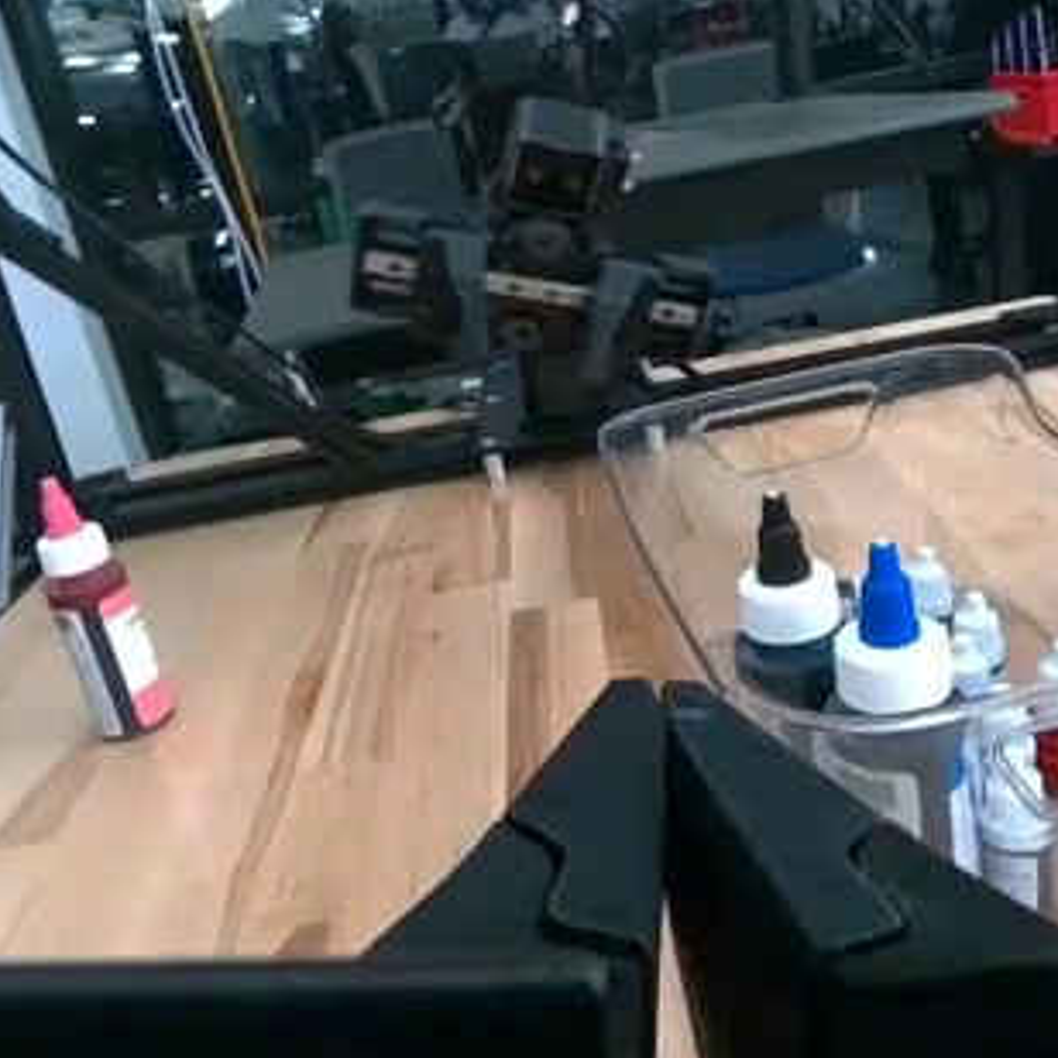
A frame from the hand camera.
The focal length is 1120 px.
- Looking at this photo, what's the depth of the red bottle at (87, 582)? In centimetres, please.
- 47.7 centimetres.
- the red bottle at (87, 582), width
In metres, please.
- 0.034 metres.
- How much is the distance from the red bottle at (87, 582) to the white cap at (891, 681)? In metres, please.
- 0.353 metres.
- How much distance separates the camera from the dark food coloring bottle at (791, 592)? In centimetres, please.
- 30.9 centimetres.
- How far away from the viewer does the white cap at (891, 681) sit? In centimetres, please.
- 26.6 centimetres.
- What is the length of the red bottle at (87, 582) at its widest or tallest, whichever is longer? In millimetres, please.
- 118 millimetres.
